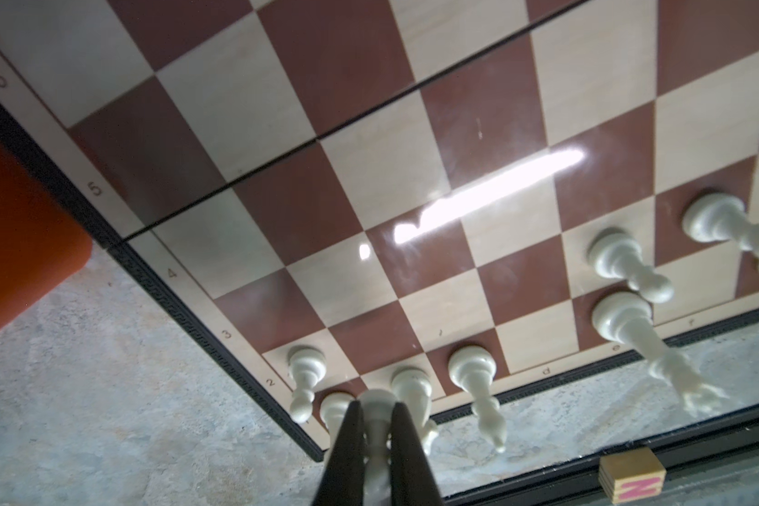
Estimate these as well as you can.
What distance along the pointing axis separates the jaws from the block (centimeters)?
Around 4.4 cm to go.
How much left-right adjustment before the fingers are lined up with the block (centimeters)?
16.3 cm to the right.
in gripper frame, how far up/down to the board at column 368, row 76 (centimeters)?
It's 8.7 cm up in the gripper's frame.
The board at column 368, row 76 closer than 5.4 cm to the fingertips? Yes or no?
No.
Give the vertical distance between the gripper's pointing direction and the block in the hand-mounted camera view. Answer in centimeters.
Moving 12.4 cm down aligns it.
